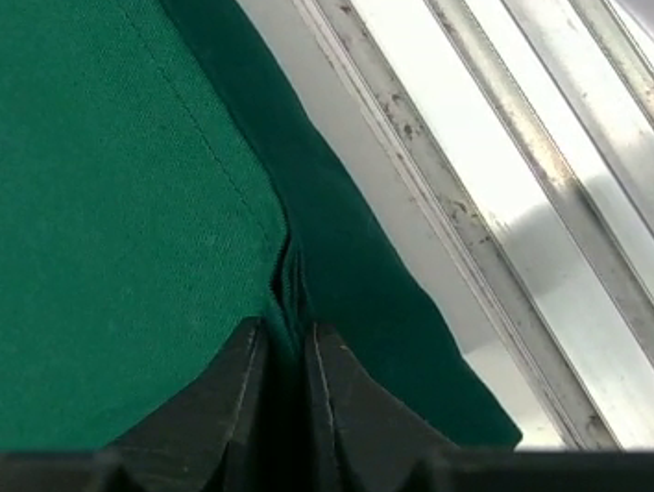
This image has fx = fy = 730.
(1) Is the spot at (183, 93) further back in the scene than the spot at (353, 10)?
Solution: No.
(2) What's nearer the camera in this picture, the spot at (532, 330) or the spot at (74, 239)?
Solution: The spot at (74, 239).
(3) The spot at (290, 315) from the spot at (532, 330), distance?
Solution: About 0.104 m.
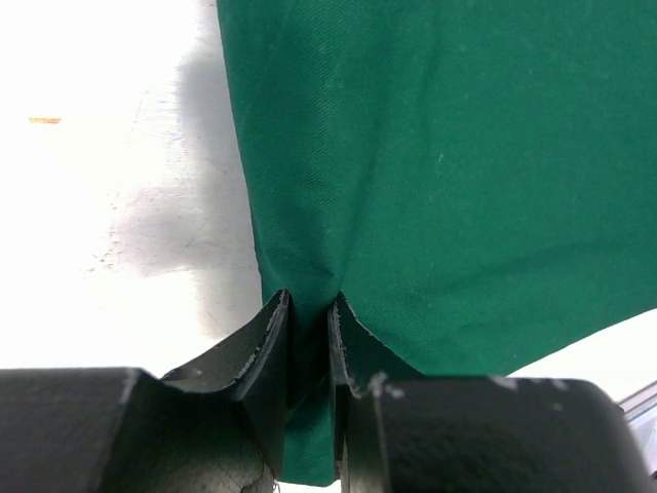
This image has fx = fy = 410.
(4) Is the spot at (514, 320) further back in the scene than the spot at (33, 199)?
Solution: Yes.
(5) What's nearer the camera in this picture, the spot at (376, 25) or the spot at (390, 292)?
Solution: The spot at (376, 25).
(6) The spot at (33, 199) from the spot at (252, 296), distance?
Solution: About 0.100 m.
